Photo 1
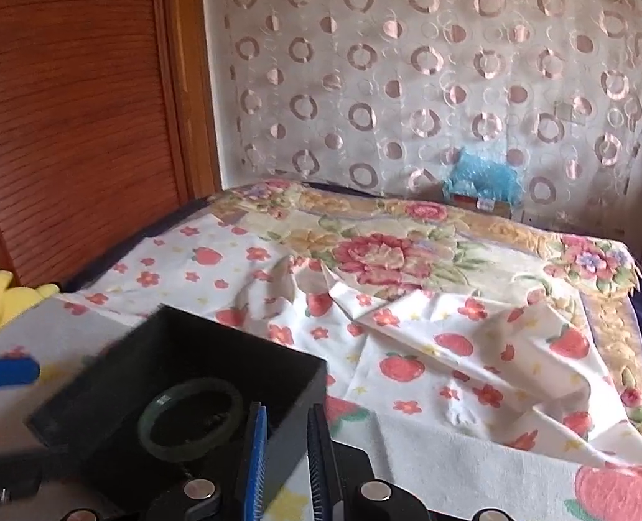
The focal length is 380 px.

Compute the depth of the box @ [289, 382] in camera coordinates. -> The box @ [289, 382] sits about 8.2 in away.
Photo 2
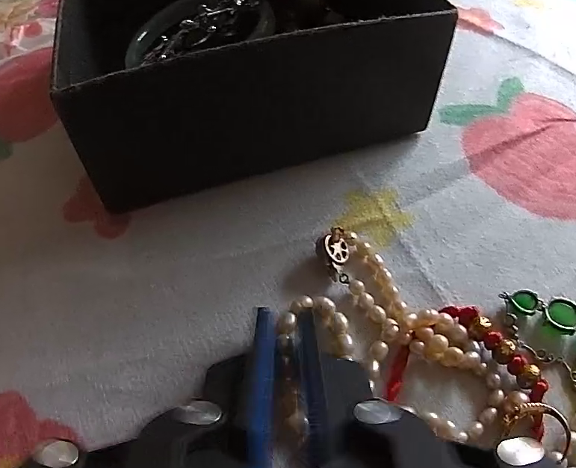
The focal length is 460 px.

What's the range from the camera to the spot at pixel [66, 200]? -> It's roughly 6.3 in from the lens.
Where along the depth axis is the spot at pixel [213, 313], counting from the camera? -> The depth is 5.3 in.
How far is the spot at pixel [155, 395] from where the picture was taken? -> I'd say 4.8 in.
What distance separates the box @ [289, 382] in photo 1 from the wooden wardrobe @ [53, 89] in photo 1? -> Looks like 38.7 in.
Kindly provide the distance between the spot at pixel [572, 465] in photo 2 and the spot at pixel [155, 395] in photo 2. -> Somewhere around 4.9 in.
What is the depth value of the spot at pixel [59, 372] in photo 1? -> Its depth is about 10.4 in.
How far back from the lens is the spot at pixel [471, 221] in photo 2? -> Its depth is about 6.0 in.
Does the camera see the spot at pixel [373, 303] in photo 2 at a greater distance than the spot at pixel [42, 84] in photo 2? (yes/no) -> no
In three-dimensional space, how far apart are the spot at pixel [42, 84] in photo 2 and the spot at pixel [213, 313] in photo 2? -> They're about 6.1 in apart.
